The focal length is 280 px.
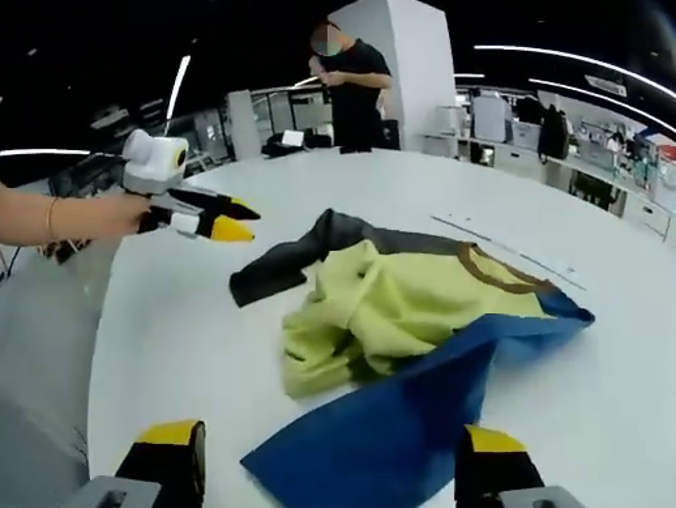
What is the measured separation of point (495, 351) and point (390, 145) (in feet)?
9.072

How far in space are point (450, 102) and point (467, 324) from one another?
3.373 meters

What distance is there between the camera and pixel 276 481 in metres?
0.120

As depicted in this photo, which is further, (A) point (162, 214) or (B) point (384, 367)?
(A) point (162, 214)

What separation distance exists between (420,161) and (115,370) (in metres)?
0.998

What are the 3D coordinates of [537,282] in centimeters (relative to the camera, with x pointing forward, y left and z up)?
(26.7, -23.8, -2.4)

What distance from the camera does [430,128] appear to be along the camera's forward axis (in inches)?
104.63

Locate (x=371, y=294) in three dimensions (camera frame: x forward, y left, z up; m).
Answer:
(0.203, -0.025, -0.030)

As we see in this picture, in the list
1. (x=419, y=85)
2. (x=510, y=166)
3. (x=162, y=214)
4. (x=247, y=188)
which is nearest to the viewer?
(x=162, y=214)

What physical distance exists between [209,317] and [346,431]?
0.686ft

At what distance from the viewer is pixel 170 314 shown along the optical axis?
0.974ft

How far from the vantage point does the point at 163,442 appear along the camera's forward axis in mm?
67

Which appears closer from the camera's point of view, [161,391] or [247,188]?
[161,391]

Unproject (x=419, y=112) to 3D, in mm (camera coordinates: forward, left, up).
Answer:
(2550, -851, 1506)

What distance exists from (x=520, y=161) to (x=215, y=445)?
2.413 m

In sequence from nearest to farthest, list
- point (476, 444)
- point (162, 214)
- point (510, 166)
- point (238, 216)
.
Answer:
point (476, 444)
point (162, 214)
point (238, 216)
point (510, 166)

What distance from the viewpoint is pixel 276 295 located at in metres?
0.303

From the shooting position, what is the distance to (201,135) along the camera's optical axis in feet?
16.573

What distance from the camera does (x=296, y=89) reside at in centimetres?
515.5

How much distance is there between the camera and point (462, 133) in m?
2.222

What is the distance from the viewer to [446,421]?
0.134 metres

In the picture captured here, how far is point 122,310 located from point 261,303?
0.245 metres

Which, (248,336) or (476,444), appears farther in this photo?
(248,336)
